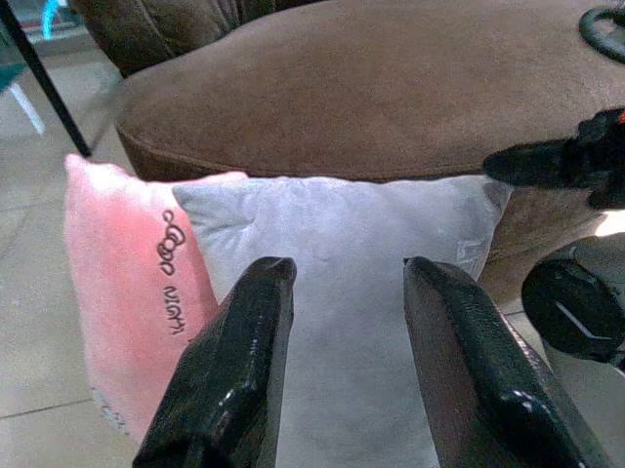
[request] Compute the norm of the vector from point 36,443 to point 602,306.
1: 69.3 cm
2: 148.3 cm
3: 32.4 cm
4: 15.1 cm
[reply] 1
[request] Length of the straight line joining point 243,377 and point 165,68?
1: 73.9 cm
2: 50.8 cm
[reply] 2
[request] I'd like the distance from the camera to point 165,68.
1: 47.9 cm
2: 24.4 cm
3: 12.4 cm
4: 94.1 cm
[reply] 1
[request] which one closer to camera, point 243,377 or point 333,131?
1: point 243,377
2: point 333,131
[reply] 1
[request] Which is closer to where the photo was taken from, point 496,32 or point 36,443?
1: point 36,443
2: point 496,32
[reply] 2
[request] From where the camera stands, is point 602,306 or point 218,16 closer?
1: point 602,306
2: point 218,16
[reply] 1
